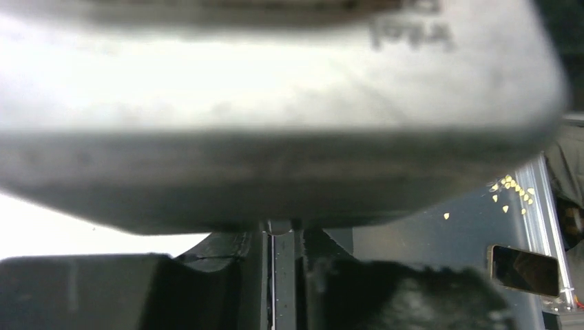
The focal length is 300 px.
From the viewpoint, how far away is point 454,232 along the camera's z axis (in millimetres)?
547

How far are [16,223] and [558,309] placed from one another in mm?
896

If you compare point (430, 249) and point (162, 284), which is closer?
point (162, 284)

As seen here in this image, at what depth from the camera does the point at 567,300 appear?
1.856 ft

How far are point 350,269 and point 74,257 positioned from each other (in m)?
0.033

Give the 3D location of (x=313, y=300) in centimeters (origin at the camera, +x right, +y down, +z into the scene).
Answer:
(0.2, 1.4, 3.3)

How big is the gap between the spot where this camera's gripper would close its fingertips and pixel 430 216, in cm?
47.7

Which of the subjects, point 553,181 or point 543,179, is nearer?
point 543,179

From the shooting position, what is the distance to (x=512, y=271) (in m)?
0.545

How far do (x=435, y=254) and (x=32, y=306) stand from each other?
591 millimetres

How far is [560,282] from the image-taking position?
0.569m

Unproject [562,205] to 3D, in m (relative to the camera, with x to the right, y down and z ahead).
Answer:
(0.758, 0.101, 0.818)

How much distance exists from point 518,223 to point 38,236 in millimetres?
816

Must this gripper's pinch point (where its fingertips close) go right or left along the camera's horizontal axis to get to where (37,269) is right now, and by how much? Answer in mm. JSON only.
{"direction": "left", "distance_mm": 24}

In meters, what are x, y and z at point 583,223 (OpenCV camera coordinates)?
(0.790, 0.146, 0.794)

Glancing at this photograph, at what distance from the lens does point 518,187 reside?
603 mm

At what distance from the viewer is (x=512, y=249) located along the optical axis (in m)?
0.556

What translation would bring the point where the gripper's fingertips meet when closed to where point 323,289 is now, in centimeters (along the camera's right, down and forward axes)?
(0.9, -0.4, -11.7)

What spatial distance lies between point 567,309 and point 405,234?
346 mm

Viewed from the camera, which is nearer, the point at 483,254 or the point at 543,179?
the point at 483,254

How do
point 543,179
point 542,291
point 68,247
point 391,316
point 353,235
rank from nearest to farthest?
point 391,316, point 68,247, point 353,235, point 542,291, point 543,179

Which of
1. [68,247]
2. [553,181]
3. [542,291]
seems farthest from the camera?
[553,181]

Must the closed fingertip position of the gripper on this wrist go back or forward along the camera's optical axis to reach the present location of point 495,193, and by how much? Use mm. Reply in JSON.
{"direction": "forward", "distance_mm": 438}

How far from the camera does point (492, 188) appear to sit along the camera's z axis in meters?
0.589

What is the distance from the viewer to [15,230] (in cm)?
39.6

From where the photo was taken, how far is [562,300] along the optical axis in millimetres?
563

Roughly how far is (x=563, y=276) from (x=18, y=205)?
93.7 centimetres
